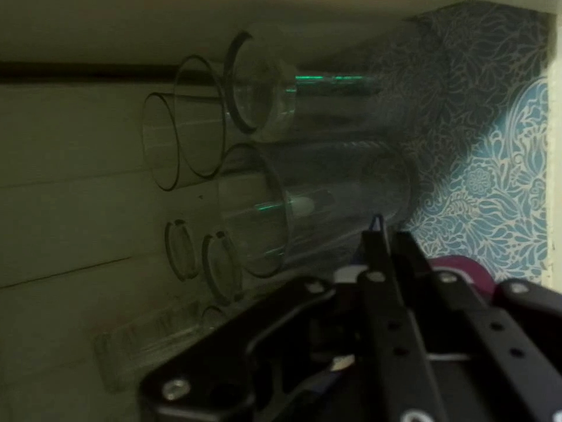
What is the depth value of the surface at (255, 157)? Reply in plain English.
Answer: The depth is 0.259 meters.
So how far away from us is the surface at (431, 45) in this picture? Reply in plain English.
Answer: Depth: 0.290 meters.
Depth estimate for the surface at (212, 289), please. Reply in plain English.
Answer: Roughly 0.345 meters.
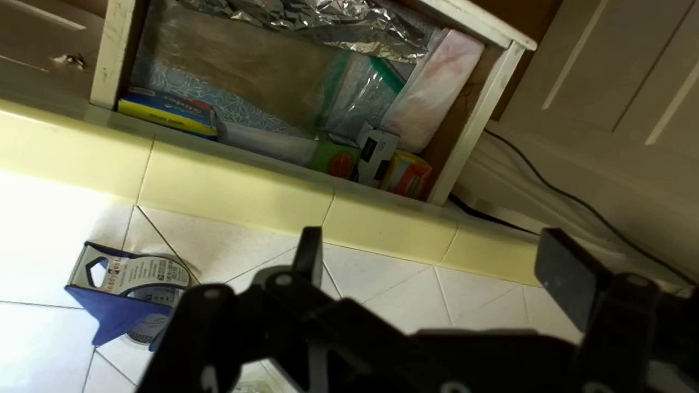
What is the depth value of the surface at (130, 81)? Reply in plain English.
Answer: The depth is 0.439 meters.
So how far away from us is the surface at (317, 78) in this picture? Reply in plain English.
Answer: Depth: 0.508 meters.
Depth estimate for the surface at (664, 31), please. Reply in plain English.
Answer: Roughly 1.020 meters.
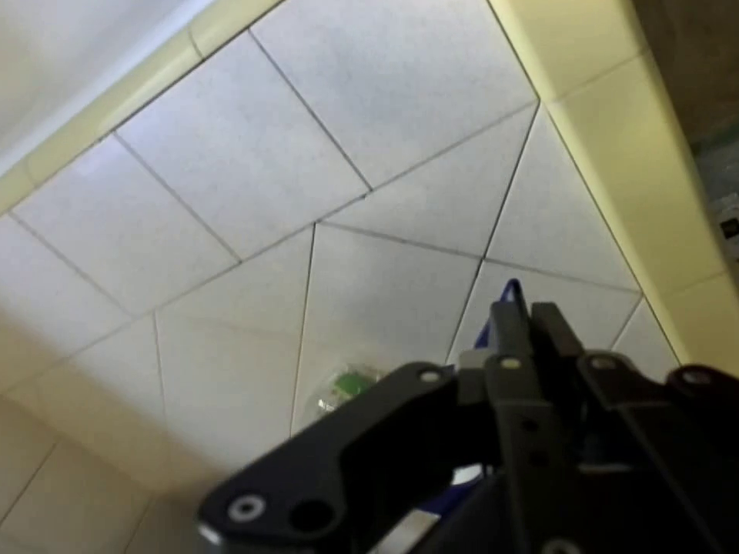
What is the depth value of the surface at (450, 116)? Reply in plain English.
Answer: The depth is 0.295 meters.
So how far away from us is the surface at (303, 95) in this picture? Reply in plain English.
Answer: Depth: 0.303 meters.
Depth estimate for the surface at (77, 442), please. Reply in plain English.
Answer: Roughly 0.557 meters.
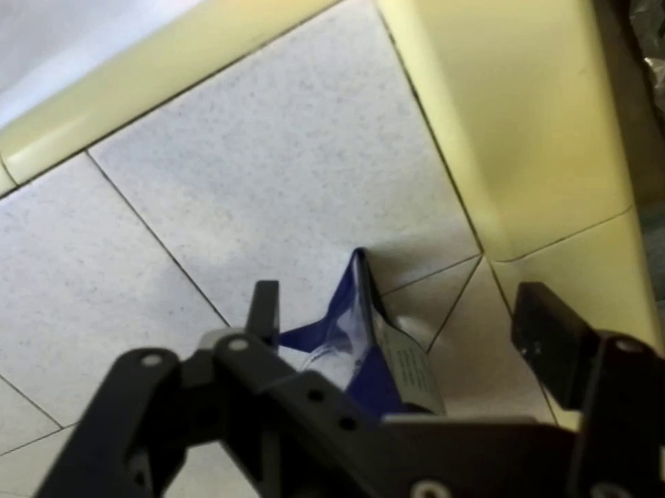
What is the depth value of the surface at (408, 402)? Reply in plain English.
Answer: The depth is 0.174 meters.
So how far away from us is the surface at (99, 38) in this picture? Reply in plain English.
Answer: Depth: 0.173 meters.
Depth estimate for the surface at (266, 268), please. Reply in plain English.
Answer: Roughly 0.198 meters.
